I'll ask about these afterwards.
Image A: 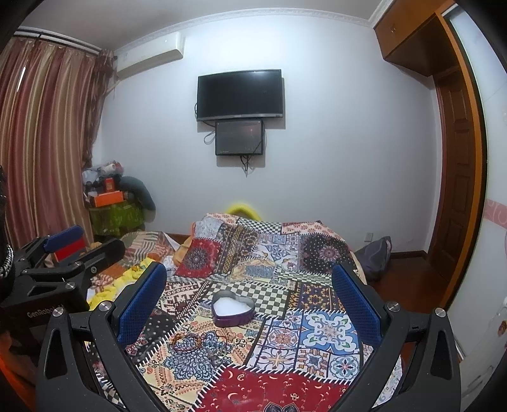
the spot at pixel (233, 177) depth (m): 1.65
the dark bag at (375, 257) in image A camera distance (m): 1.31
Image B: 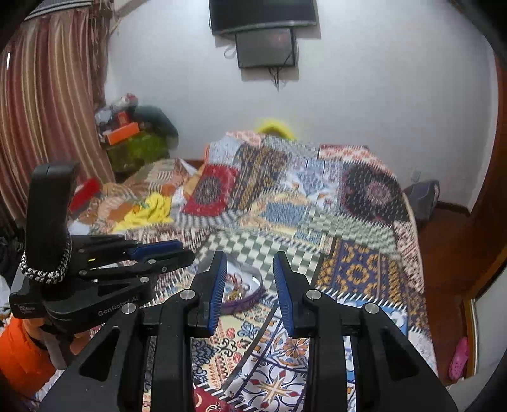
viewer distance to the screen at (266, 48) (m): 0.94
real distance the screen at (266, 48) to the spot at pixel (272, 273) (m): 1.32
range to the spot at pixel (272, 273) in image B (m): 0.30
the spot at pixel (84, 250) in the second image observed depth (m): 0.13
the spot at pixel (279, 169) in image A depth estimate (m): 1.57
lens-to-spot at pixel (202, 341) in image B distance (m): 0.21
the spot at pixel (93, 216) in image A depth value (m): 1.45
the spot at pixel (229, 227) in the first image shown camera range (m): 0.93
